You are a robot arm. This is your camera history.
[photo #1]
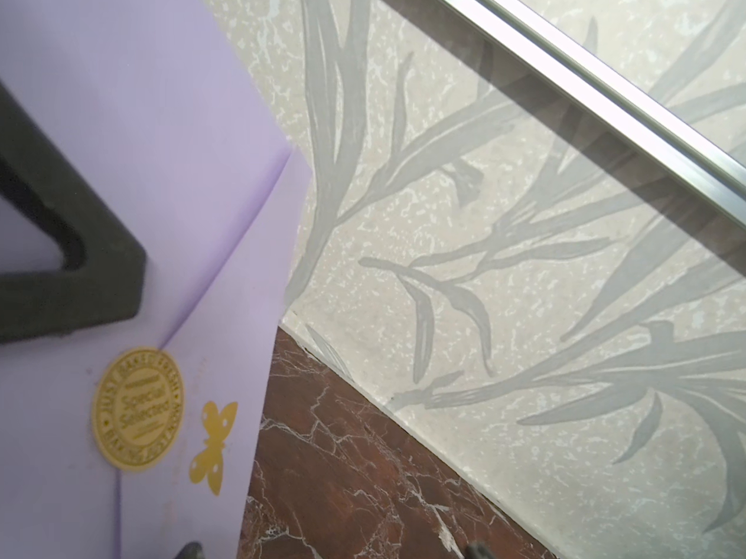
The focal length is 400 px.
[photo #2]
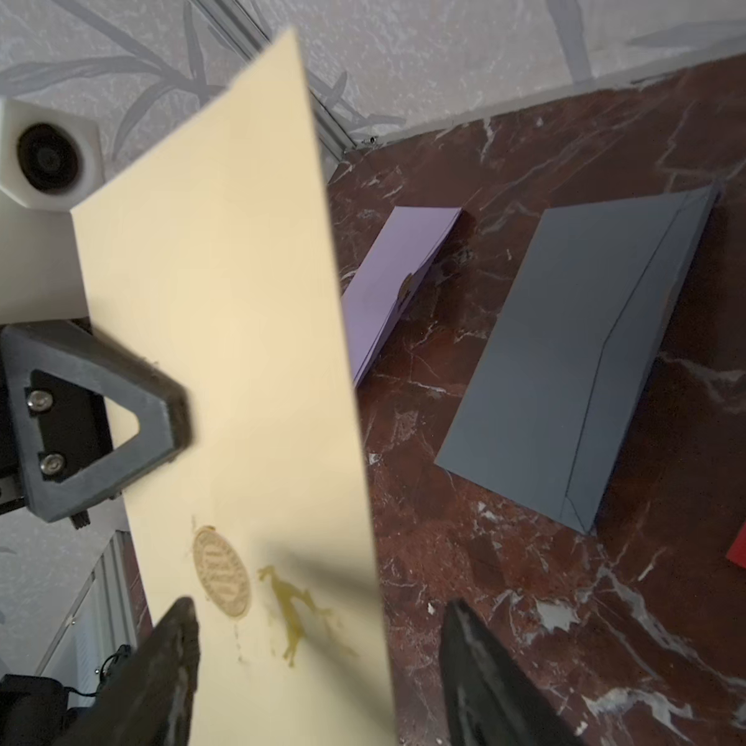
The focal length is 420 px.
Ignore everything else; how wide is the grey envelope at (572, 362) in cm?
approx. 11.0 centimeters
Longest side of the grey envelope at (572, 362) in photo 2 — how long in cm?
approx. 22.0 centimeters
